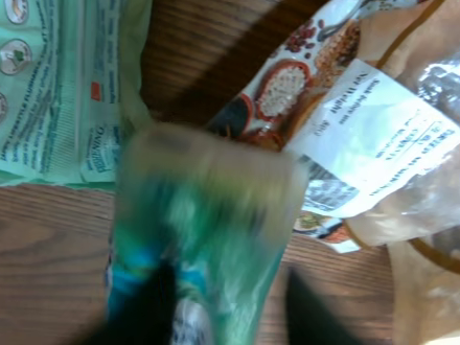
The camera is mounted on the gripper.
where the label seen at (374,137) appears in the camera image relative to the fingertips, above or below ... above
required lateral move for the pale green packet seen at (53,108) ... left
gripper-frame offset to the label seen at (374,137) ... 43 millimetres to the right, 35 millimetres up and 18 millimetres forward
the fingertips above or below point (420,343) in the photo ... above
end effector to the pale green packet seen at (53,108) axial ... 31 millimetres
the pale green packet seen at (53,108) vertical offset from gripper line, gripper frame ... 40 millimetres up
